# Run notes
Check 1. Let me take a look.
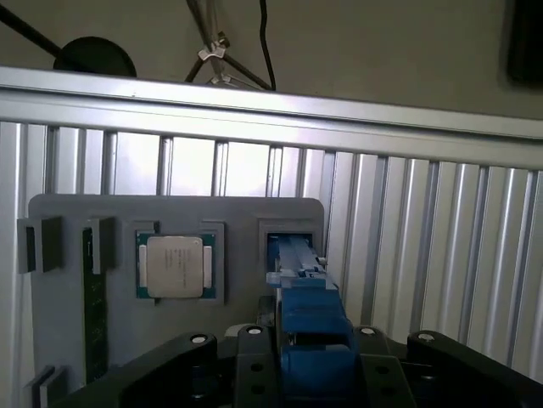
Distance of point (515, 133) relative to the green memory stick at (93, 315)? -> 33.7 cm
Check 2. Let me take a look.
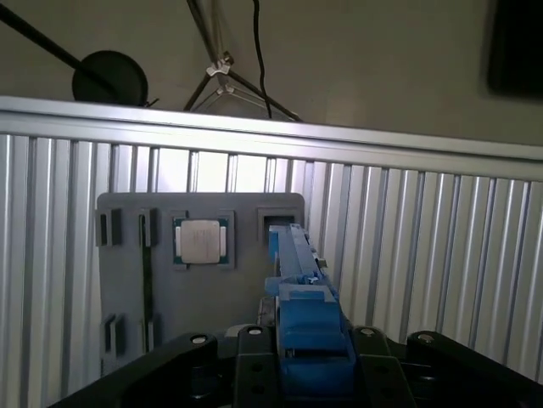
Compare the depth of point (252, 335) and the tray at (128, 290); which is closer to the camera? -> point (252, 335)
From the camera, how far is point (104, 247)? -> 33.5 cm
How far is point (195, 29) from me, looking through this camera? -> 113.4 cm
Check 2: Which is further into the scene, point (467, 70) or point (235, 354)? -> point (467, 70)
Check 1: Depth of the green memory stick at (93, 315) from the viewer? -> 22.4 cm
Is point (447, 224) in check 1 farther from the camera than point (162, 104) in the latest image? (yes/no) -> no
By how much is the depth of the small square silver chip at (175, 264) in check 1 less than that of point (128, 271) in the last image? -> 11.0 cm
